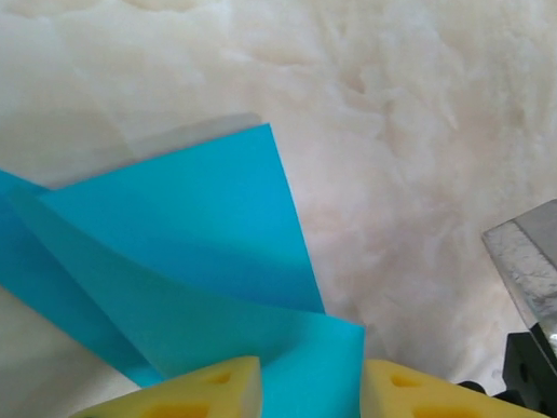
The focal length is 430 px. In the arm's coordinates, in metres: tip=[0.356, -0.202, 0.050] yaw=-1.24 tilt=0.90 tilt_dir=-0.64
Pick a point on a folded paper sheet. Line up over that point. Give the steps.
Folded paper sheet: at (187, 241)
Spot straight below the gripper: (290, 370)
Error right in the image ≈ -0.012 m
Error up in the image ≈ 0.030 m
Image right, in the arm's axes = (cos(yaw), sin(yaw)) = (cos(-1.24), sin(-1.24)) = (0.325, -0.946)
Image up, in the arm's axes = (-sin(yaw), cos(yaw)) = (0.946, 0.325)
Move = error right × image right + error up × image up = -0.012 × (0.325, -0.946) + 0.030 × (0.946, 0.325) = (0.024, 0.021) m
Target = tip + move = (0.356, -0.202) + (0.024, 0.021) = (0.380, -0.181) m
Distance to move = √(0.024² + 0.021²) = 0.032 m
Lined up to begin with (within 0.02 m)? 0.032 ≥ 0.02, so no
